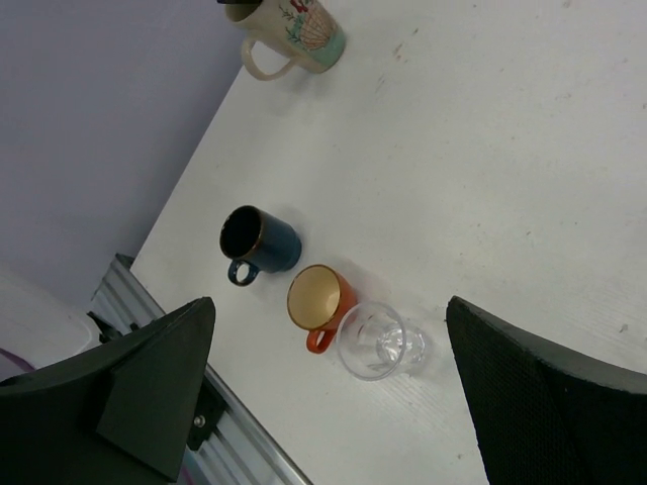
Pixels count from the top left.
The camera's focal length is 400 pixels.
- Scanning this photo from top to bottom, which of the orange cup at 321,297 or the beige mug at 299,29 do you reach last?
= the orange cup
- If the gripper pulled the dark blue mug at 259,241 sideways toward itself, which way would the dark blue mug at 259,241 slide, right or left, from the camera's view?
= right
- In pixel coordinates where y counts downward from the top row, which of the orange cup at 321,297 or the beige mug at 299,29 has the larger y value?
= the orange cup
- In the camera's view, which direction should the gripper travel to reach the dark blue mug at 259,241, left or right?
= left
